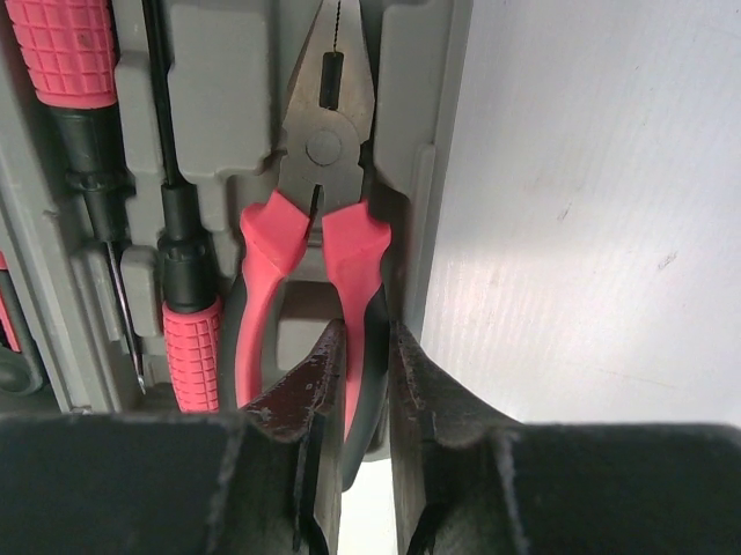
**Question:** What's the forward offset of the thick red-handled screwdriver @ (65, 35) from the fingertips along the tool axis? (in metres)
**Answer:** Approx. 0.036m.

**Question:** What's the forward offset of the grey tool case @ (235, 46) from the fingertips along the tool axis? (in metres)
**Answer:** Approx. 0.038m.

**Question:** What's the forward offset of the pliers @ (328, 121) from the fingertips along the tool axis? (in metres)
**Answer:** Approx. 0.029m.

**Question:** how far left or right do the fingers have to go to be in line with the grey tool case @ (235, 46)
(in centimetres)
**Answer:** About 3.4cm to the left, I think.

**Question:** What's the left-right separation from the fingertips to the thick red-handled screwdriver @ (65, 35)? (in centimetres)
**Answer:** From here, 7.4cm to the left.

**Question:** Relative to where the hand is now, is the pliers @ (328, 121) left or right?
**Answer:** For the pliers @ (328, 121), it's left.

